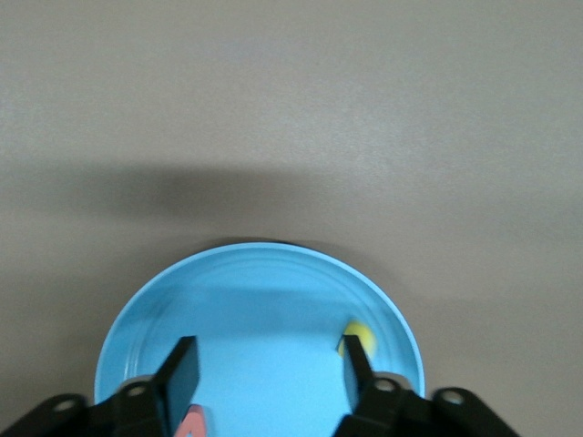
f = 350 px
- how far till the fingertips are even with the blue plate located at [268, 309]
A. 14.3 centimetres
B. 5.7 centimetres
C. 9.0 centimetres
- B. 5.7 centimetres
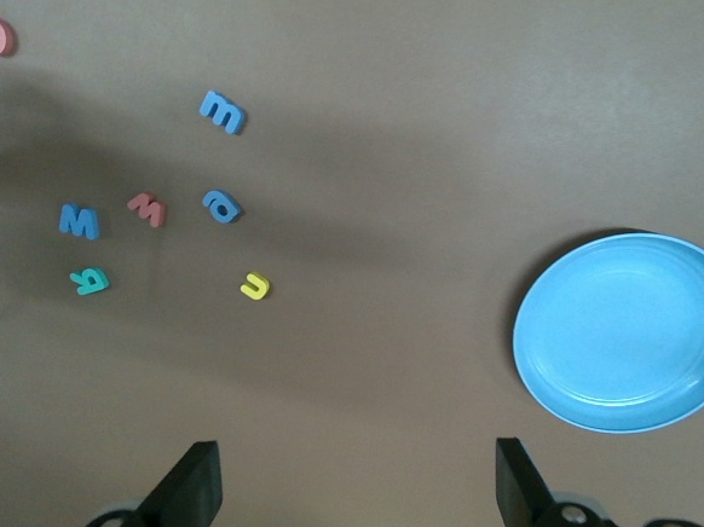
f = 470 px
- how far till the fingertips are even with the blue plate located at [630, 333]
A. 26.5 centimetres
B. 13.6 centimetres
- A. 26.5 centimetres
